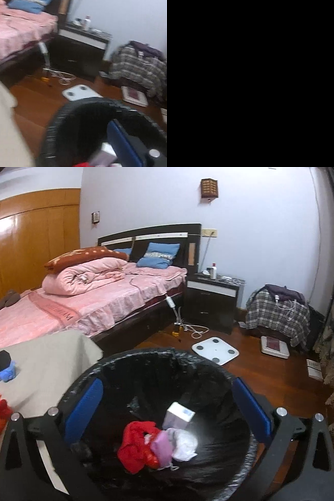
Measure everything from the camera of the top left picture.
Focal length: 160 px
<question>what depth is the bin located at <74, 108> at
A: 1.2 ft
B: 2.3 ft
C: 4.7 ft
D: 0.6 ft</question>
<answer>A</answer>
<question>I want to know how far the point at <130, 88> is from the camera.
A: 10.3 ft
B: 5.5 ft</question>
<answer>B</answer>
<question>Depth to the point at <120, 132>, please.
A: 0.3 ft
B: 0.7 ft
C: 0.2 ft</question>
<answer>A</answer>
